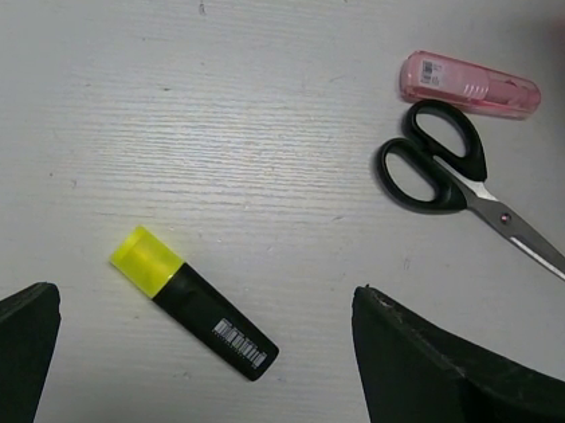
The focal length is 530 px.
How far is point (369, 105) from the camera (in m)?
0.312
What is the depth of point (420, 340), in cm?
10.1
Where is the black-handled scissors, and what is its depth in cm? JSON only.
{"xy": [456, 177], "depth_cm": 31.0}
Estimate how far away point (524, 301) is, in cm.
31.4
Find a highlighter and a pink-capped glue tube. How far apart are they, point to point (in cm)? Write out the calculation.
Highlighter: pixel (168, 279), depth ~ 28.2 cm
Pink-capped glue tube: pixel (478, 90), depth ~ 30.6 cm
Offset in the image plane ~ 20.9 cm
Depth offset = 30.6 - 28.2 = 2.4 cm
Straight-line distance = sqrt(offset in the image plane**2 + depth offset**2) = sqrt(20.9**2 + 2.4**2) = 21.0 cm
